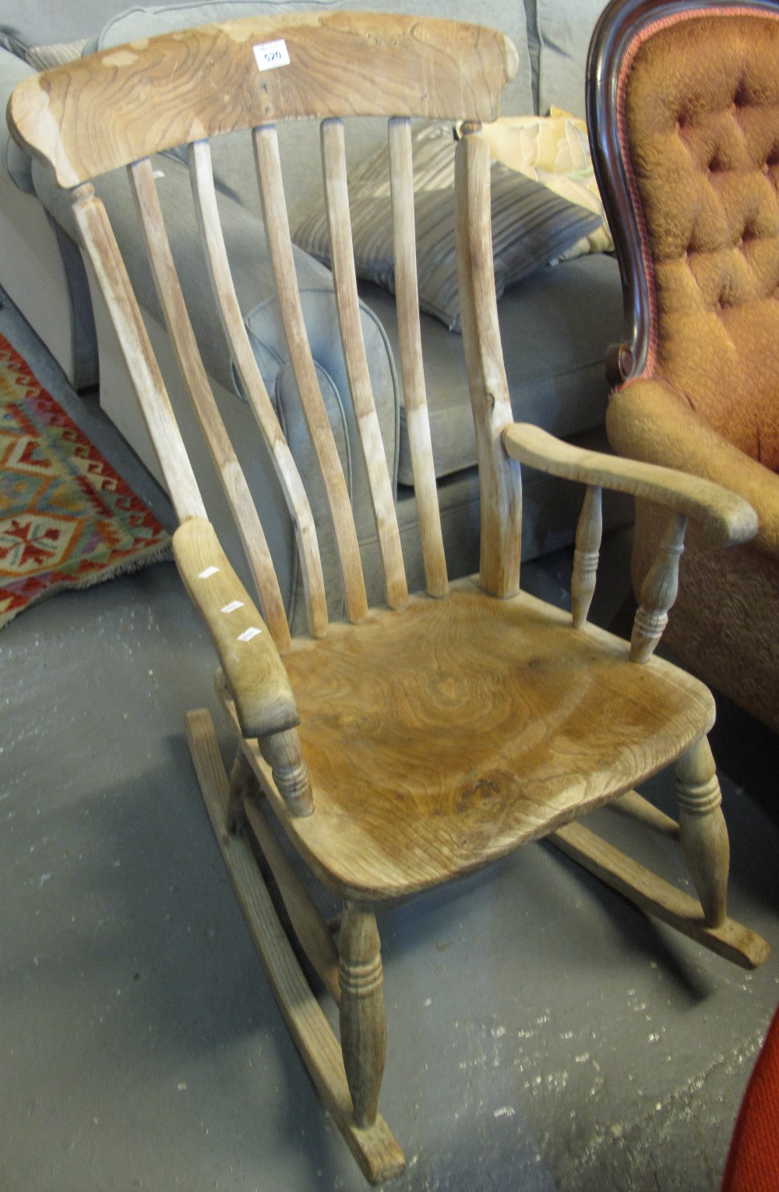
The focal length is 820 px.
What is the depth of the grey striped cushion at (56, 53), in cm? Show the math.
Edge pixels: (25, 58), (84, 50)
True span ≈ 11.9 cm
Apparent span = sqrt((84 - 25)^2 + (58 - 50)^2) = 60 px
Depth = focal length * true span / apparent span = 820 * 11.9 / 60 = 162.6 cm
